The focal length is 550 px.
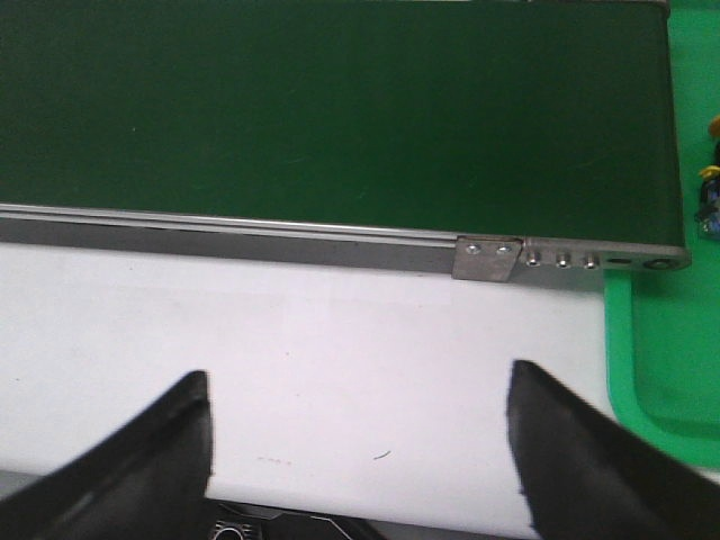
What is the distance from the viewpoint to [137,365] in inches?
13.73

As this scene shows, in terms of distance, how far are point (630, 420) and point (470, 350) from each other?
0.090m

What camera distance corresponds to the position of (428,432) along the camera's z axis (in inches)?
12.56

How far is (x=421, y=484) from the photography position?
1.021 feet

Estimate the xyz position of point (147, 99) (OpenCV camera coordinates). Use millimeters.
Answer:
(-123, -93, 328)

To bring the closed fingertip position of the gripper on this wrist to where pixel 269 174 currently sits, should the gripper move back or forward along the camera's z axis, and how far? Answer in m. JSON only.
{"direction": "forward", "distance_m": 0.190}

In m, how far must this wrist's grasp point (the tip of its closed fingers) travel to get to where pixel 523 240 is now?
0.188

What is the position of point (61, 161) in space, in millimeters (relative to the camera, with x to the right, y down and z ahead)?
(-169, -55, 321)

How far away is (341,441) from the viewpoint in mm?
323

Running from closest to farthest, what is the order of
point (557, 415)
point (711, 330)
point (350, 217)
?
point (557, 415) < point (350, 217) < point (711, 330)

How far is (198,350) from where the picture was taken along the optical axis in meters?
0.349

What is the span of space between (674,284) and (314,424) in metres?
0.228

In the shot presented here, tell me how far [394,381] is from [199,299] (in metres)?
0.136

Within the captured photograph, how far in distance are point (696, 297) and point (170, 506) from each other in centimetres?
34.0

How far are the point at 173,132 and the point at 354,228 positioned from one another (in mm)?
122

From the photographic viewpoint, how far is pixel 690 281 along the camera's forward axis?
33.0 cm

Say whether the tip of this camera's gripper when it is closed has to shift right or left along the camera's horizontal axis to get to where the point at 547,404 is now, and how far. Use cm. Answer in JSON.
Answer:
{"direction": "right", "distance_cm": 2.9}

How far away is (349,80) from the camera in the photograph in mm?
320

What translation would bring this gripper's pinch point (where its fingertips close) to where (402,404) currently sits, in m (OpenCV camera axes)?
(0.024, 0.055, 0.210)

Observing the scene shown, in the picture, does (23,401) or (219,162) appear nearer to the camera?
(219,162)

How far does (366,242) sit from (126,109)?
0.532 feet

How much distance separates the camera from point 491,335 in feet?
1.098

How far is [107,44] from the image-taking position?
1.126 feet

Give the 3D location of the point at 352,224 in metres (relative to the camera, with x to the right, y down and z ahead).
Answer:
(-0.002, -0.017, 0.293)

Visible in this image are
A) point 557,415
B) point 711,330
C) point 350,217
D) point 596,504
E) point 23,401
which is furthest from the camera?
point 23,401

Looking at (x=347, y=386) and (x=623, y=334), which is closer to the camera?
(x=623, y=334)

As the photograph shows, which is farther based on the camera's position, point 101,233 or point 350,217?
point 101,233
